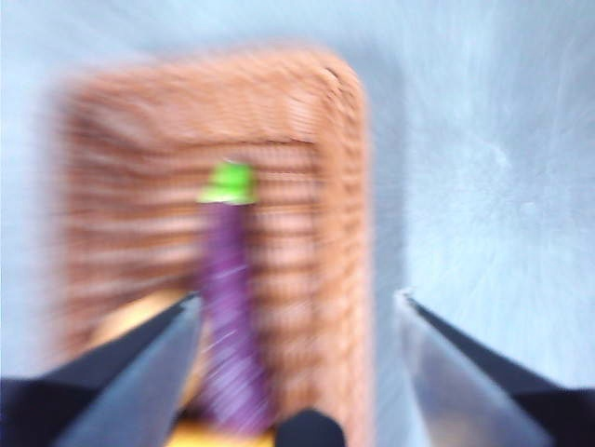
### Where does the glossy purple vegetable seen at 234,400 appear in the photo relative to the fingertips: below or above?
below

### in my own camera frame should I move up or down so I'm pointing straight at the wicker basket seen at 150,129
up

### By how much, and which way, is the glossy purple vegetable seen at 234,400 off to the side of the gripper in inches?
left by 0.4

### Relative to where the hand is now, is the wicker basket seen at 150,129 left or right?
left

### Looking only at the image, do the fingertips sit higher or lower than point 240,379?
higher

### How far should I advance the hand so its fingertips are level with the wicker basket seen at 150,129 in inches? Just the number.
7.4

